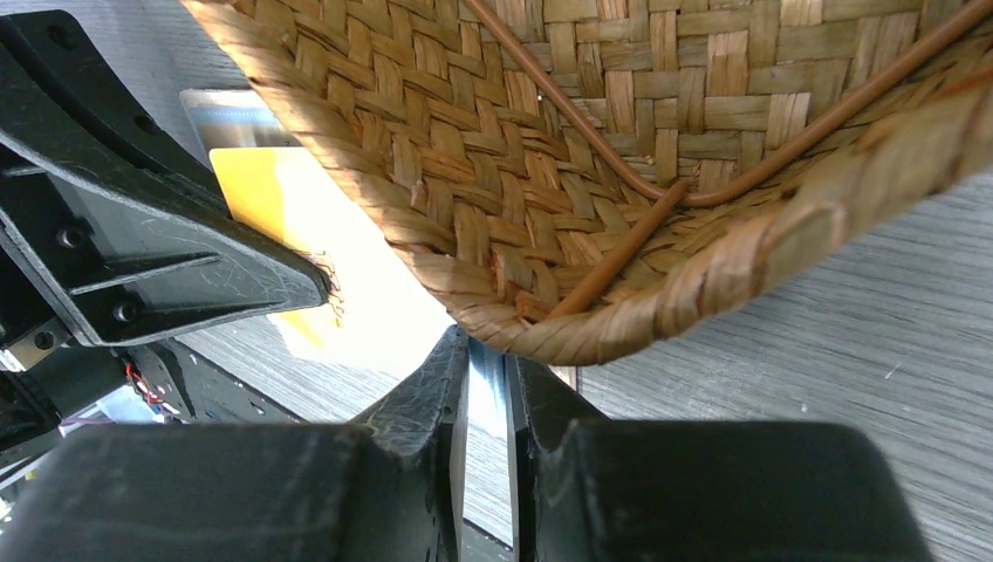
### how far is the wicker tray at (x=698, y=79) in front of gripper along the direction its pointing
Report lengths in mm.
~6 millimetres.

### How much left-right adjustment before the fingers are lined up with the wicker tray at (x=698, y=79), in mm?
Right 40 millimetres.

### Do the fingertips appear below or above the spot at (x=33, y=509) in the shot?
Above.

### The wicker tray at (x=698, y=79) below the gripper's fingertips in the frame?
No.

